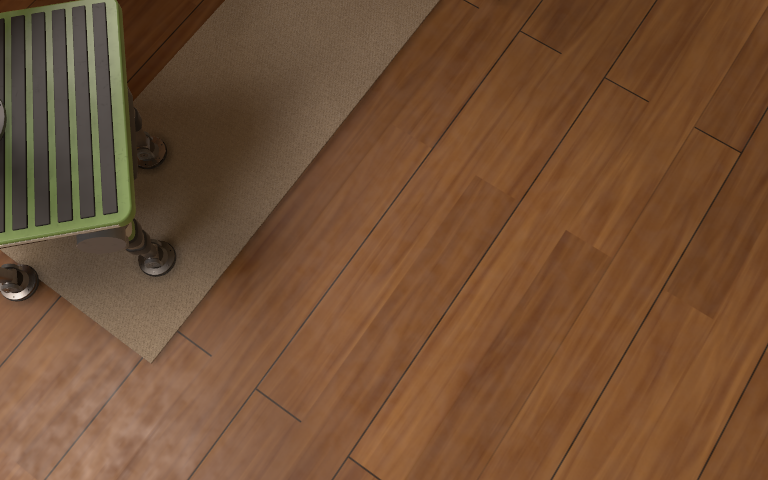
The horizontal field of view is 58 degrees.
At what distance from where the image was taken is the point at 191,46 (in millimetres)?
2005

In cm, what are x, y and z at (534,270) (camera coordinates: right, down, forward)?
(38.8, 7.9, 177.7)

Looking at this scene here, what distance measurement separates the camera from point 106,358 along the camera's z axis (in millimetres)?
1721

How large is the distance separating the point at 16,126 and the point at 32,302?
1.963ft

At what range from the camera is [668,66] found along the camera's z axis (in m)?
1.967

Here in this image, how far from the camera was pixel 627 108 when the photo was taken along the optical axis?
1.925 m

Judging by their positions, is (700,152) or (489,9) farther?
(489,9)

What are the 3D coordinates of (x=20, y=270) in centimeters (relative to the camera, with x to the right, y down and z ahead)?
(-92.6, 7.8, 175.7)

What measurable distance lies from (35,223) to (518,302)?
3.646 feet

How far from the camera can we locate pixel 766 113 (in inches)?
75.32

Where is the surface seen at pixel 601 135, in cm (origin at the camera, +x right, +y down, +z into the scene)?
(59.9, -28.8, 189.9)

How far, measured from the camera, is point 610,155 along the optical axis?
187.9 cm

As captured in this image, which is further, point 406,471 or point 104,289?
point 104,289

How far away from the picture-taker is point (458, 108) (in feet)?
6.344

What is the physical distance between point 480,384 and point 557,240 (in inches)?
16.93

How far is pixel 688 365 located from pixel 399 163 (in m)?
0.895

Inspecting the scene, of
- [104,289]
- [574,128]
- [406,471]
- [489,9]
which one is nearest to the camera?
[406,471]

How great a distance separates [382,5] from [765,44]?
1.112 metres

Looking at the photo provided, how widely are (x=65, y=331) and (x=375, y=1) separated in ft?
4.127

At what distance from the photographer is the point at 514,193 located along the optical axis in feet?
6.061

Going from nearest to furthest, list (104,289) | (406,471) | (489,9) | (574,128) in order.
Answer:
(406,471)
(104,289)
(574,128)
(489,9)

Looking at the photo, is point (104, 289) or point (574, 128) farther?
point (574, 128)

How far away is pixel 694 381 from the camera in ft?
5.511
